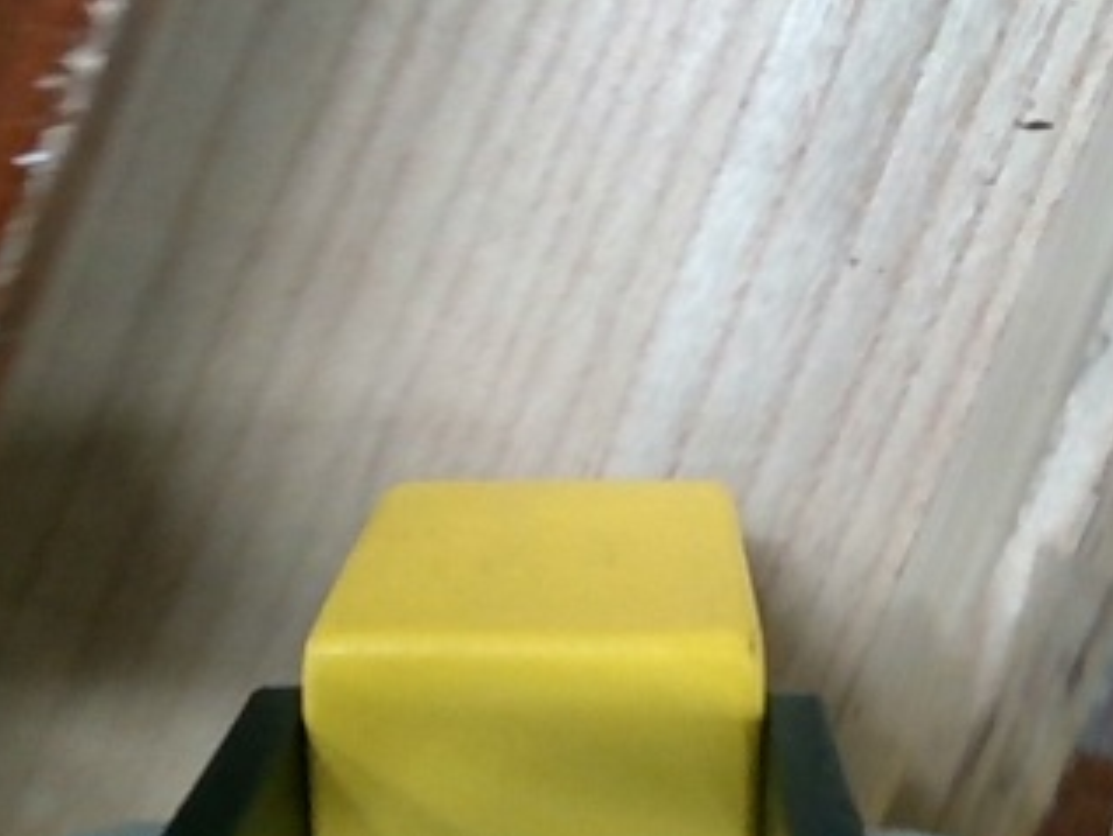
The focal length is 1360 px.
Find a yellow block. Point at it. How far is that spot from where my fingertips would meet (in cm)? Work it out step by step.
Where the fingertips would meet: pixel (546, 771), depth ≈ 16.4 cm
Yellow block: pixel (537, 666), depth ≈ 14.3 cm
Ahead = object depth - fingertip depth = 14.3 - 16.4 = -2.1 cm
Right of the fingertips ≈ 0.0 cm
Down from the fingertips ≈ -1.9 cm
Total distance = sqrt(ahead^2 + right^2 + down^2) = sqrt((-2.1)^2 + 0.0^2 + (-1.9)^2) = 2.8 cm
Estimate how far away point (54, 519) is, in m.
0.214
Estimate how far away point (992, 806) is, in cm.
18.4
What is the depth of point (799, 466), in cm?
21.0
